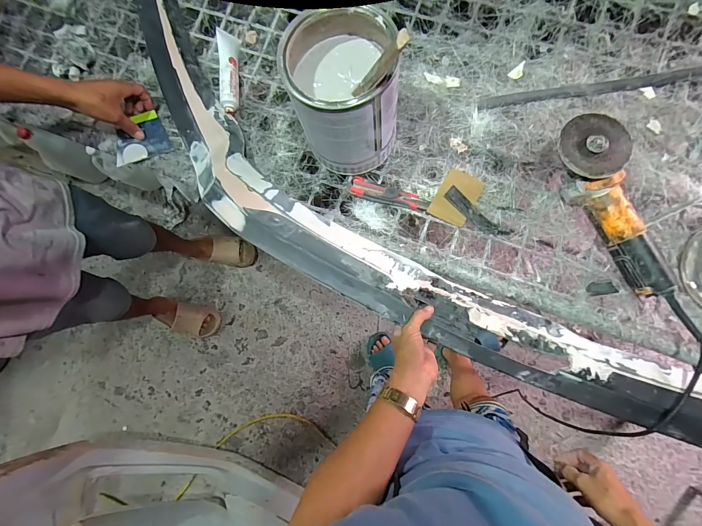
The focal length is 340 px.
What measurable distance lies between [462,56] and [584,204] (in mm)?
360

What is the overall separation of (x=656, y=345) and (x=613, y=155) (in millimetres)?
304

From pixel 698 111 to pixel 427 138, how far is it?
449 mm

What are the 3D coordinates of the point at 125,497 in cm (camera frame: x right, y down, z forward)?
(-86.0, 89.5, 128.7)

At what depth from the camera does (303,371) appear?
133.2cm

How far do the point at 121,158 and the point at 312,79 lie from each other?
1.435ft

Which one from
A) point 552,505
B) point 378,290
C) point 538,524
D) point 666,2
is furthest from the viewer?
point 666,2

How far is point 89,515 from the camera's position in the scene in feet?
3.40

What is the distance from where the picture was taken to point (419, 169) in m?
0.63

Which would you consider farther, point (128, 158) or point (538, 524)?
point (128, 158)

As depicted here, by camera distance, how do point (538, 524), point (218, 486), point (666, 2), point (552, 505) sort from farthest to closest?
point (218, 486), point (666, 2), point (552, 505), point (538, 524)

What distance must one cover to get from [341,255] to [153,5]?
667 mm

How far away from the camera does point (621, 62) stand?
23.77 inches

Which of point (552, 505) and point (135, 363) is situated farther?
point (135, 363)

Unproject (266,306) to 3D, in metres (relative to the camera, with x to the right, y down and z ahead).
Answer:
(-0.345, 0.179, 1.377)

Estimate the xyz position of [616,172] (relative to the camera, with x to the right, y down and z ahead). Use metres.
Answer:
(0.399, -0.136, 0.506)

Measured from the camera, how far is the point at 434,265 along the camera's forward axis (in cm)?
59.1

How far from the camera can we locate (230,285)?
1403mm

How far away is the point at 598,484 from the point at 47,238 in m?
1.01

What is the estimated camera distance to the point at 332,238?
56.4 cm

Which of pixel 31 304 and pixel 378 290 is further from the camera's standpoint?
pixel 31 304

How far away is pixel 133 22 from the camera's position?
745mm

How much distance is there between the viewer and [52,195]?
70.1cm
